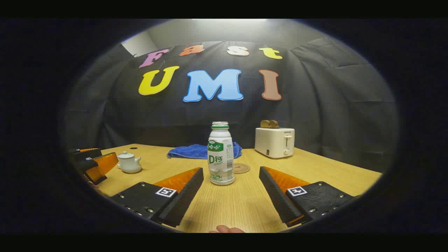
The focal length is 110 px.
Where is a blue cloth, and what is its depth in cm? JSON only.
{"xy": [195, 151], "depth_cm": 50.0}
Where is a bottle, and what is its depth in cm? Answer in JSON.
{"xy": [219, 146], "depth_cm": 23.3}
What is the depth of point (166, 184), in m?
0.09
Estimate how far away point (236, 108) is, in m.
0.61
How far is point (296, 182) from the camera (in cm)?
8.2
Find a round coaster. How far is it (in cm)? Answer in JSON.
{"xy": [242, 168], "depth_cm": 35.0}
